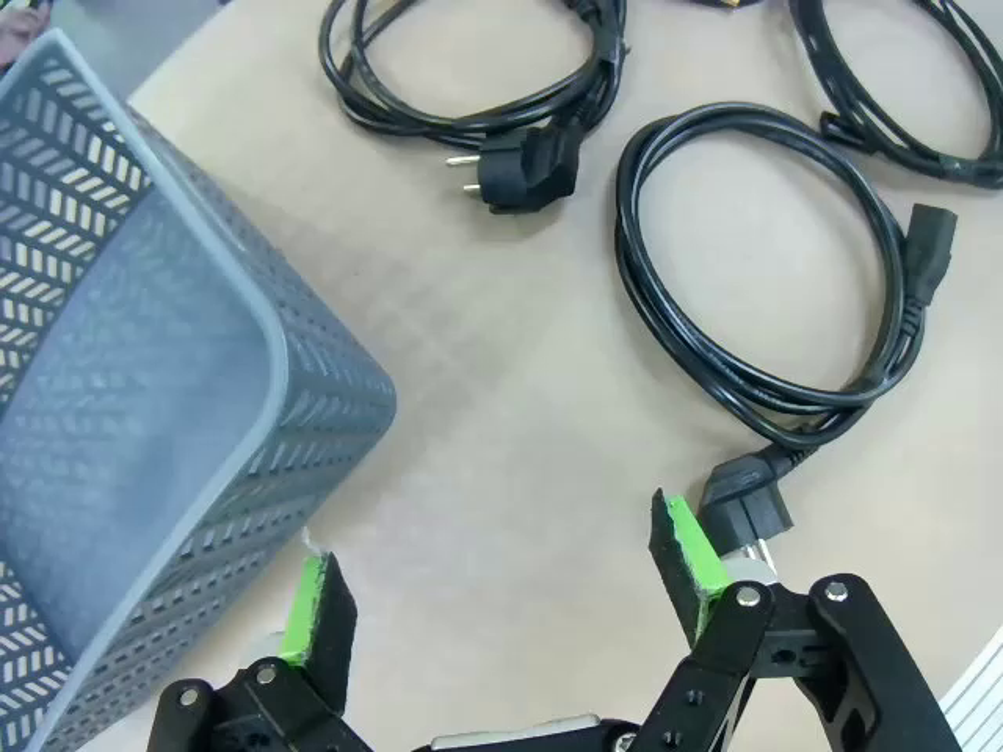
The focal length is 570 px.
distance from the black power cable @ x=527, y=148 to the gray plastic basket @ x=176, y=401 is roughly 20.7 cm
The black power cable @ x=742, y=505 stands 3.1 cm high.
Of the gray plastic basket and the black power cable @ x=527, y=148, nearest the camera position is the black power cable.
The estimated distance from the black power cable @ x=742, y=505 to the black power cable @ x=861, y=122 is 19.4 cm.
